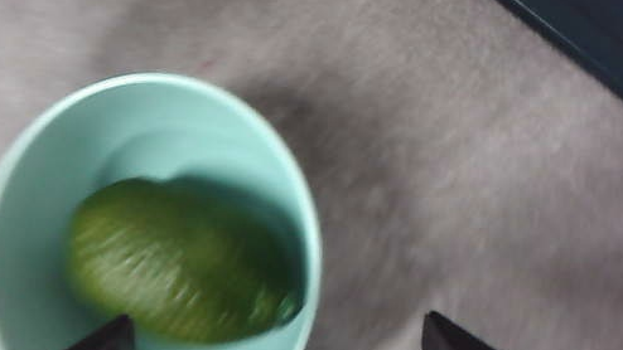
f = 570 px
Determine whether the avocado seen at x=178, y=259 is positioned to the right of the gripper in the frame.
no
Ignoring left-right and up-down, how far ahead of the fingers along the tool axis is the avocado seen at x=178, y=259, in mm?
about 60 millimeters
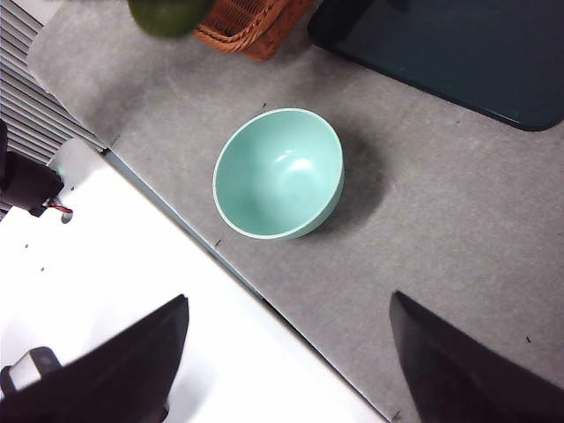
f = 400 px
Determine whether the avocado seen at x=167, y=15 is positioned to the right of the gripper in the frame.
no
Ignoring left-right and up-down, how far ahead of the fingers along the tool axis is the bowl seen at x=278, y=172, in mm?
about 274 millimeters
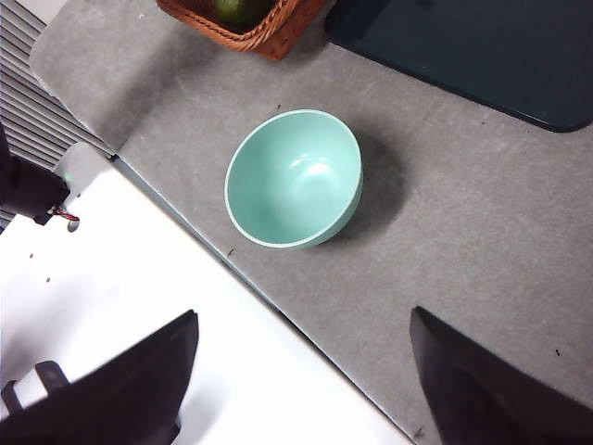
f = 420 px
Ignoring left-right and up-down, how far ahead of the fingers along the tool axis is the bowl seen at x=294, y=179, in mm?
about 274 millimeters
